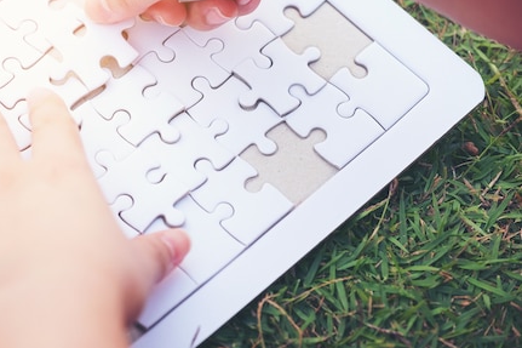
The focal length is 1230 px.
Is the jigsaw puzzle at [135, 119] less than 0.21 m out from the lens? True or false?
False
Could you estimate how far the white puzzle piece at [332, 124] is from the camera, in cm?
Around 42.8 cm.
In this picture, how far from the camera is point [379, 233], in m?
About 0.429 m.
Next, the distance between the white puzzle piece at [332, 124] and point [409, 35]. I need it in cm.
Estimated: 4.8 cm.
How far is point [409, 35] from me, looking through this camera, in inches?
About 17.6 in from the camera.
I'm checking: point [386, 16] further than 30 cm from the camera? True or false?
True
